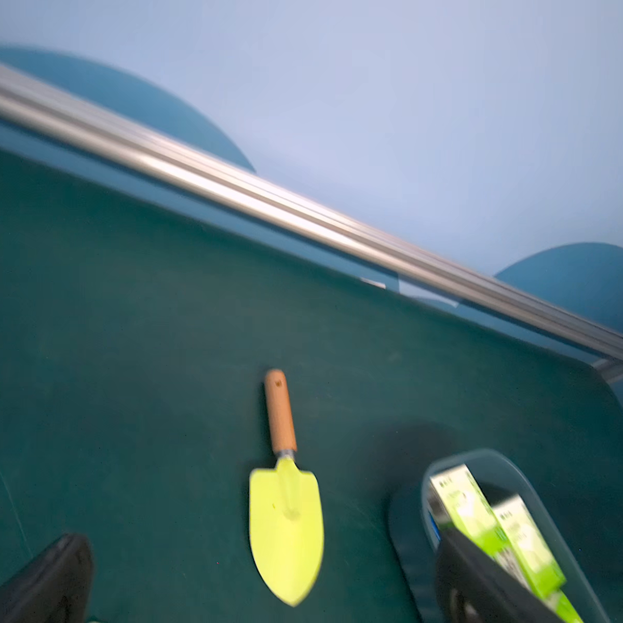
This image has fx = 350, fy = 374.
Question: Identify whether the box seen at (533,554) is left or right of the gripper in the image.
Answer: right

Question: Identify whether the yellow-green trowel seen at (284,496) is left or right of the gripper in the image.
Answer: right

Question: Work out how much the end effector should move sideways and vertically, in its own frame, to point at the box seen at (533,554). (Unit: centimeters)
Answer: 25.0 cm right / 22.5 cm down

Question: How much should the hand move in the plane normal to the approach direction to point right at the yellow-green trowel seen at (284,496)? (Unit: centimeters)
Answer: 2.0 cm right / 16.8 cm down

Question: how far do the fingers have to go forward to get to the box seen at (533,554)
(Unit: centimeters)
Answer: 13.6 cm

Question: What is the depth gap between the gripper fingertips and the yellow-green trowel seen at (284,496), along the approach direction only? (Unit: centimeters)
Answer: 14.9 cm

